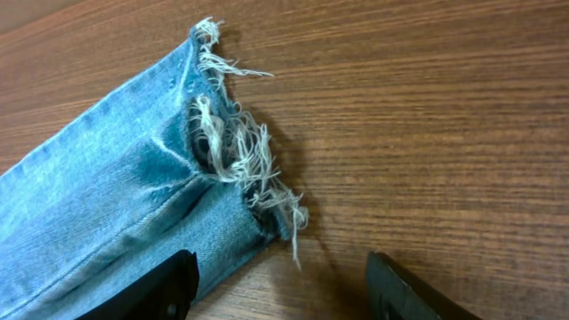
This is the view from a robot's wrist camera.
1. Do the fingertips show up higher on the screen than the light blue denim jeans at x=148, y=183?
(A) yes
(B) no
B
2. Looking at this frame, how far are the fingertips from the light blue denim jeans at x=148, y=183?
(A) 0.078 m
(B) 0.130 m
A
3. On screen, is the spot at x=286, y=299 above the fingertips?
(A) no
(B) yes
A
